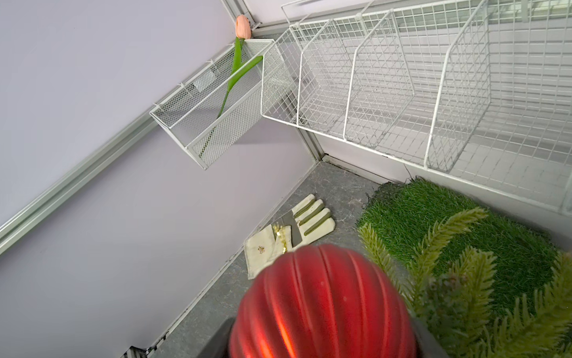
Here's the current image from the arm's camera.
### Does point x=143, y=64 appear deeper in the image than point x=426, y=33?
Yes.

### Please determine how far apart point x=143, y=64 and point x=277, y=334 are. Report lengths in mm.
Around 643 millimeters.

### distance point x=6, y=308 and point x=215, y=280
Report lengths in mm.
Around 392 millimeters.

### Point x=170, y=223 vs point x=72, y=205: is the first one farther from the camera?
Yes.

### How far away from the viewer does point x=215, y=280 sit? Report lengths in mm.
Around 780 millimeters.

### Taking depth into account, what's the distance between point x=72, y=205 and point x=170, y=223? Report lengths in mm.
Around 184 millimeters.

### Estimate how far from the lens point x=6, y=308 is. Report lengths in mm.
Around 572 millimeters.

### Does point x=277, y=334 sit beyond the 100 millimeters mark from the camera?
No.

